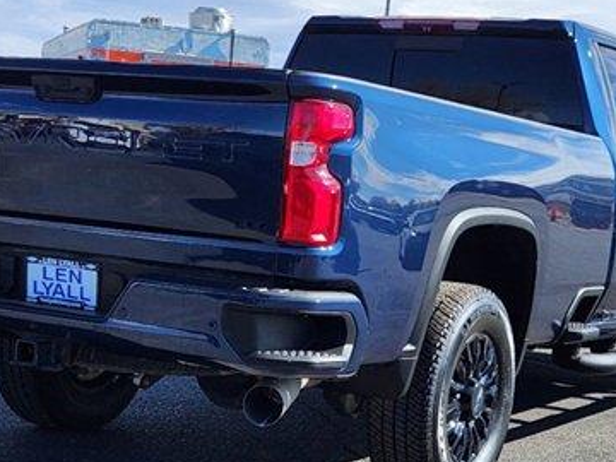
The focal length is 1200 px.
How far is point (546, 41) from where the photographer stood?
19.7ft

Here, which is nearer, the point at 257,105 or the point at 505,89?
the point at 257,105

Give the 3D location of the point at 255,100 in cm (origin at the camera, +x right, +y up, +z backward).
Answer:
(-17, 42, -390)

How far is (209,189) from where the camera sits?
395 centimetres

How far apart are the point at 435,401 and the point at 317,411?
2.07 metres

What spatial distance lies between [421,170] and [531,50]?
2.08m

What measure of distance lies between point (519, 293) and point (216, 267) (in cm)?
181

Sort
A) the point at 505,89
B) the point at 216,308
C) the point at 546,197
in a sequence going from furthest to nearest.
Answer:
the point at 505,89 → the point at 546,197 → the point at 216,308

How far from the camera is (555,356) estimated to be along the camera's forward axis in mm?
5987

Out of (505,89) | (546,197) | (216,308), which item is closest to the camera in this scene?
(216,308)

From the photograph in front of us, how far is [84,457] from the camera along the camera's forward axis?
517 cm

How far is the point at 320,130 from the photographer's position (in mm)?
3836

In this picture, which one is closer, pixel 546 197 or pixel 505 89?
pixel 546 197

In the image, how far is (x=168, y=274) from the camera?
397 cm

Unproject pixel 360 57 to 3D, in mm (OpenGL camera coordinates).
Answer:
(283, 940, -6561)

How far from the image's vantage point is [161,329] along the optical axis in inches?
155

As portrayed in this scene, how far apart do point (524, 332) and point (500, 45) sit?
1620mm

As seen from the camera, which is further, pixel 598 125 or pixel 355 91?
pixel 598 125

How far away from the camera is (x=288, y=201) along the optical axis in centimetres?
384

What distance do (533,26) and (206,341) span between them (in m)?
2.93

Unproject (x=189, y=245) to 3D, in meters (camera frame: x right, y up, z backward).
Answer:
(-0.39, -0.05, -3.94)

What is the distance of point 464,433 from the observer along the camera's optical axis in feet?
15.8

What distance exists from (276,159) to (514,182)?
1.34m
